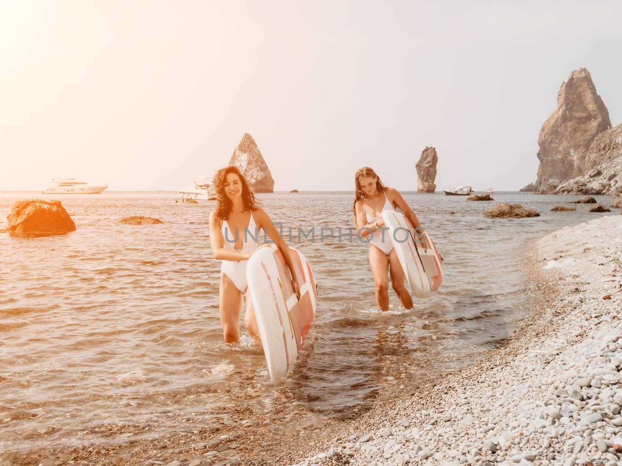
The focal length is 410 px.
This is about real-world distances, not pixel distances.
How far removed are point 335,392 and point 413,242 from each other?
3040mm

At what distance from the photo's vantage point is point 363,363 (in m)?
4.92

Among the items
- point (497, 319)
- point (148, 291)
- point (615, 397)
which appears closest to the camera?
point (615, 397)

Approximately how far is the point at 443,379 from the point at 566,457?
204 cm

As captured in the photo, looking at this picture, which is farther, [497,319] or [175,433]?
[497,319]

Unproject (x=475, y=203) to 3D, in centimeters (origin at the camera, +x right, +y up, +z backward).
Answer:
(2264, 402, -5543)

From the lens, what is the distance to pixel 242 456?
3177 mm

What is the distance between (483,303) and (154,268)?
8.34 metres

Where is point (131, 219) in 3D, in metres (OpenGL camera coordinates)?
(-11.02, 0.80, -25.49)

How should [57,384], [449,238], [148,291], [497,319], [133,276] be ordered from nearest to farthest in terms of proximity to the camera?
[57,384] < [497,319] < [148,291] < [133,276] < [449,238]

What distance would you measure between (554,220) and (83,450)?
88.9ft

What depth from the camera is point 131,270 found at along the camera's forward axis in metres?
10.9

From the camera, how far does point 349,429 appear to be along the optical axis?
3421 millimetres

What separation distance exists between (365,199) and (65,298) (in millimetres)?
6224

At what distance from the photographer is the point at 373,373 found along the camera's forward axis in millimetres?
4577

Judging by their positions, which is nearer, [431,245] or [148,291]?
[431,245]

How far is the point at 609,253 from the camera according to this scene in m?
8.51

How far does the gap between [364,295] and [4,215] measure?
36021 mm

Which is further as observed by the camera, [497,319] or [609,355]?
[497,319]

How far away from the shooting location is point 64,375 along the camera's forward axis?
475 centimetres

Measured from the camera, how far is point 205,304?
7790 millimetres

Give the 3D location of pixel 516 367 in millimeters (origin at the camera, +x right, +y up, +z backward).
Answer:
(1947, -1283, -3810)

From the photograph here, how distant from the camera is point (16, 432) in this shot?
11.9 ft
